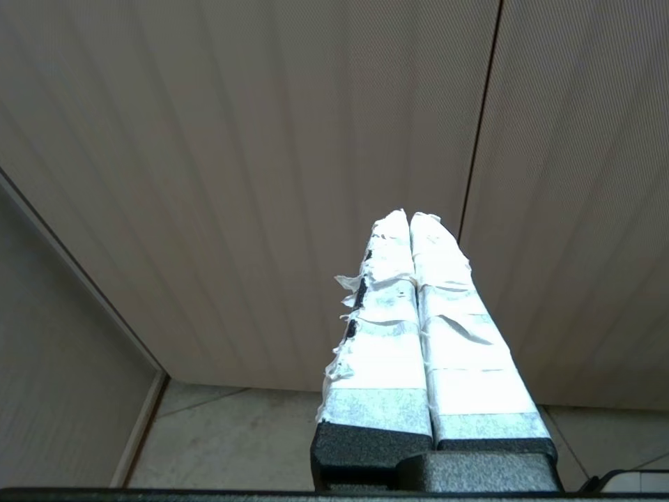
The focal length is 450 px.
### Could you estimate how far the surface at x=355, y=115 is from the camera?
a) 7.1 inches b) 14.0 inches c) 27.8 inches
b

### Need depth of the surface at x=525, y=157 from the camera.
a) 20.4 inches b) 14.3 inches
b

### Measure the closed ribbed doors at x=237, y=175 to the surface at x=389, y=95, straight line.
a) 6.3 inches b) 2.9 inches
a

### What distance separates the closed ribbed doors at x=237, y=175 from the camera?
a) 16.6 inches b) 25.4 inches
a

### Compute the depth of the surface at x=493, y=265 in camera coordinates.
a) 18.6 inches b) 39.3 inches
a

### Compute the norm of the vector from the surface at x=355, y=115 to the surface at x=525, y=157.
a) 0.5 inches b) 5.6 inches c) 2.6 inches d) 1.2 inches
b

